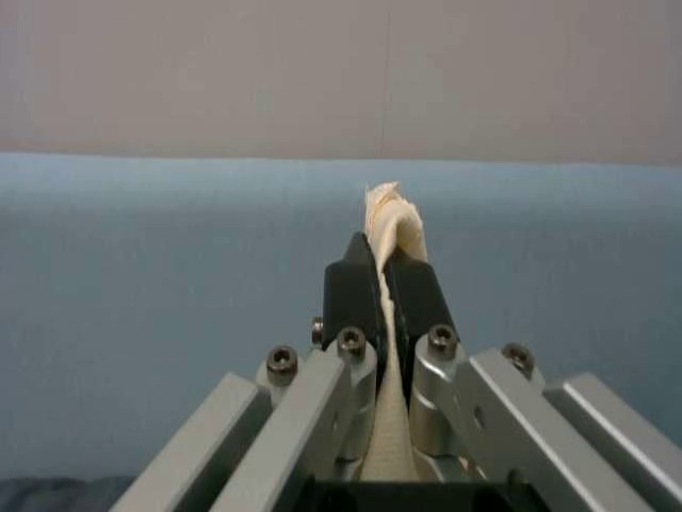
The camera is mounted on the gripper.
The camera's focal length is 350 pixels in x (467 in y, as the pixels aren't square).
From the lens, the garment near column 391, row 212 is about 13.2 cm away.
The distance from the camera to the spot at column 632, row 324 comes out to 50.7 cm.
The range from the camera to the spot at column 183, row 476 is 5.7 cm.
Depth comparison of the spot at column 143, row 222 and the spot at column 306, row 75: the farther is the spot at column 306, row 75.
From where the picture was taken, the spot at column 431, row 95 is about 54.5 cm away.
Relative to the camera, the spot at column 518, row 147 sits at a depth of 58.5 cm.
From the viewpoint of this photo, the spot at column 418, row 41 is 51.9 cm away.
